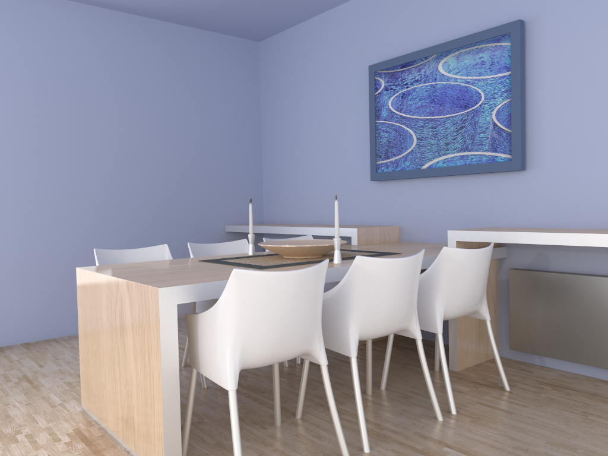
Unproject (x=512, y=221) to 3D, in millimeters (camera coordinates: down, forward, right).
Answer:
(-43, 3319, 1315)

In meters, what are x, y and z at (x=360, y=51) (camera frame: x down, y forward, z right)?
(-1.43, 4.29, 0.46)

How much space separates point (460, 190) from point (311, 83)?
1869mm

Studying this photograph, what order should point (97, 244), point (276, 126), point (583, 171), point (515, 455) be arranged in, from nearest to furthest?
1. point (515, 455)
2. point (583, 171)
3. point (97, 244)
4. point (276, 126)

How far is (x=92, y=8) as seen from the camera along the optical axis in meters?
4.34

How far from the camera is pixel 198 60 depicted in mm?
4954

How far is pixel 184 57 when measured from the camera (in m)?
4.86

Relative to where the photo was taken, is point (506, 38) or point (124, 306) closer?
point (124, 306)

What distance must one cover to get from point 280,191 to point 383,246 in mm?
1864

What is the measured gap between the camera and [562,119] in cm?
305

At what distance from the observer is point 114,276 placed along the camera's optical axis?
7.34 ft

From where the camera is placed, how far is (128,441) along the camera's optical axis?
85.9 inches

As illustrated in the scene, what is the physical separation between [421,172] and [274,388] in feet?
6.69

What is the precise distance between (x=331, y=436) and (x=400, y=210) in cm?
212

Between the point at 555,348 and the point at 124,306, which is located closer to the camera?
the point at 124,306

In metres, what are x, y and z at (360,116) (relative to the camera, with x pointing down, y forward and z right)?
(-0.92, 4.31, 0.46)

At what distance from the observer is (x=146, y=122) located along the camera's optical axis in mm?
4647

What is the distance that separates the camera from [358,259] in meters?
2.17

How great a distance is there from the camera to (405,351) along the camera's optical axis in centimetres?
358

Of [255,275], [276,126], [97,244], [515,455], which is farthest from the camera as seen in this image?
[276,126]

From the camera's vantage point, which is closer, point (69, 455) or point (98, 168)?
point (69, 455)

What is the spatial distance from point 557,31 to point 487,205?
3.62 ft

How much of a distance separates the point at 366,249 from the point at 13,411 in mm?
2144
